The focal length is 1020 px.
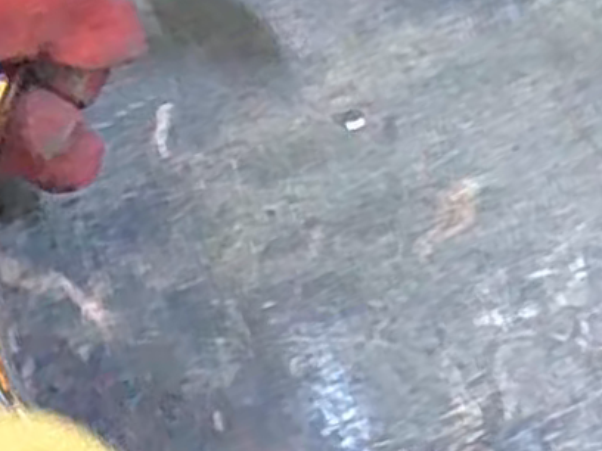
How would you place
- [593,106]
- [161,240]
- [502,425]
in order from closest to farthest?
[502,425] → [161,240] → [593,106]

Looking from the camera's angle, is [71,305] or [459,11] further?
[459,11]

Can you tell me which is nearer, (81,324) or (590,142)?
(81,324)

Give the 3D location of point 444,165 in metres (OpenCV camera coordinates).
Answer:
(0.066, -0.027, 0.468)

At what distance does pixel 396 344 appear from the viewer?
0.417m

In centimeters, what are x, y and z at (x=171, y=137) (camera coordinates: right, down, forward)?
(-6.0, -4.1, 47.9)

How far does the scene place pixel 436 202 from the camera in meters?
0.457

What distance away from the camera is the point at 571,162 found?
471 millimetres

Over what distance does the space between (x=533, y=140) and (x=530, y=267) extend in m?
0.071

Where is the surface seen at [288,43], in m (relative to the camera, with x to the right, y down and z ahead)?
(-0.006, -0.091, 0.508)

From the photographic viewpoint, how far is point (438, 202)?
0.457 metres

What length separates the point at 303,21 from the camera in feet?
1.698

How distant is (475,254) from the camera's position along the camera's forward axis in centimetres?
44.2

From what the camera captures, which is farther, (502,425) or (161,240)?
(161,240)

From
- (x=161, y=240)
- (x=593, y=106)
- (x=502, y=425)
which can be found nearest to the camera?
(x=502, y=425)

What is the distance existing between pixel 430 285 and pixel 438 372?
40mm

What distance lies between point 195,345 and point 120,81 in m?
0.145

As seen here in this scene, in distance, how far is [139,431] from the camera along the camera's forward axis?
0.400 meters

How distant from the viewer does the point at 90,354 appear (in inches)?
16.47

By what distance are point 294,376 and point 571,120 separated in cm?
18.8

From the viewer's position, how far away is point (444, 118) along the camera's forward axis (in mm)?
484

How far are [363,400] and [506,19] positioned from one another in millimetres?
226

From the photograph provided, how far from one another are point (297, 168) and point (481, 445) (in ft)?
0.493
